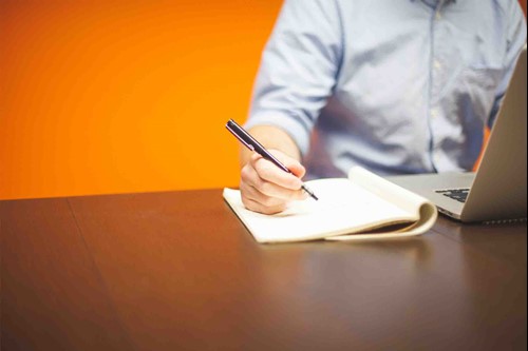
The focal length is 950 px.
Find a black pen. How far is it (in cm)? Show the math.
Location: (260, 150)
Edges: (227, 121), (318, 198)
Apparent size = √((318 − 227)² + (198 − 121)²) = 119 px
True size ≈ 14.3 cm
Distance = focal length × true size ÷ apparent size = 950 × 14.3 ÷ 119 = 114.2 cm
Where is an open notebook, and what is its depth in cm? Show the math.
Location: (342, 211)
Edges: (239, 217), (433, 207)
Apparent size = √((433 − 239)² + (217 − 207)²) = 194 px
True size ≈ 21.5 cm
Distance = focal length × true size ÷ apparent size = 950 × 21.5 ÷ 194 = 105.3 cm
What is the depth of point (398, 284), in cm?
88.7
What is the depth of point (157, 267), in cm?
92.7
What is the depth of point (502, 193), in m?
0.98
